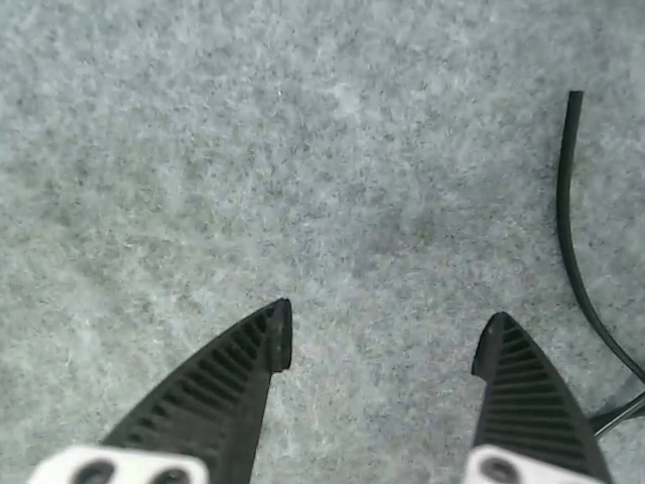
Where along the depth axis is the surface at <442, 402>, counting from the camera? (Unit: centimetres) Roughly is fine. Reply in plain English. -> Looking through the camera, the surface at <442, 402> is about 18cm away.
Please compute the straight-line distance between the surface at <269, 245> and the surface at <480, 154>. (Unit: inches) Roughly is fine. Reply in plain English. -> The surface at <480, 154> lies at a distance from the surface at <269, 245> of about 3in.
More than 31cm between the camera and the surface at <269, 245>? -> no
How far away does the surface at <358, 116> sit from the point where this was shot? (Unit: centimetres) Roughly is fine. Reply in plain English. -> The z-distance from the camera to the surface at <358, 116> is 16cm.
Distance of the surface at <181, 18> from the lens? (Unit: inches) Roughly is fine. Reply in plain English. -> In this image, the depth of the surface at <181, 18> is roughly 6in.
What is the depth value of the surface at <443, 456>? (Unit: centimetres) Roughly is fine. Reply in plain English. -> Relative to the camera, the surface at <443, 456> sits at a depth of 19cm.
